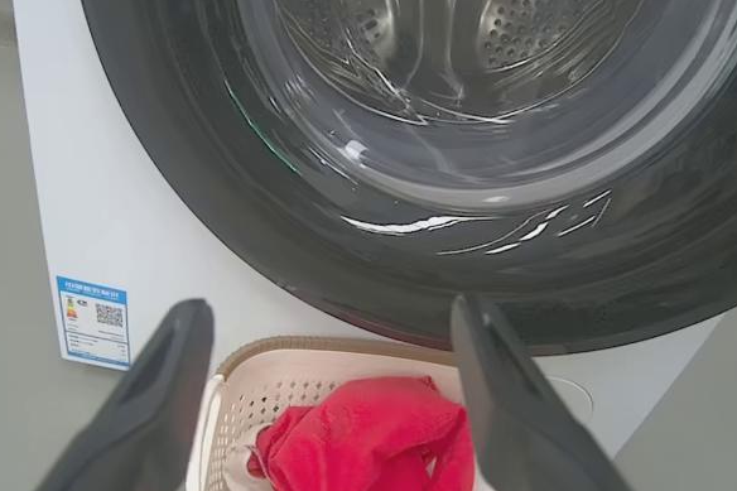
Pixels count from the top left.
Before I do anything, I need to know how wide the blue-edged label is.
Answer:
The width of the blue-edged label is 6.4 cm.
How far apart, point to point, are the basket located at x=283, y=372 and the blue-edged label located at x=92, y=303?
Answer:
The direct distance between the basket located at x=283, y=372 and the blue-edged label located at x=92, y=303 works out to 18.8 cm.
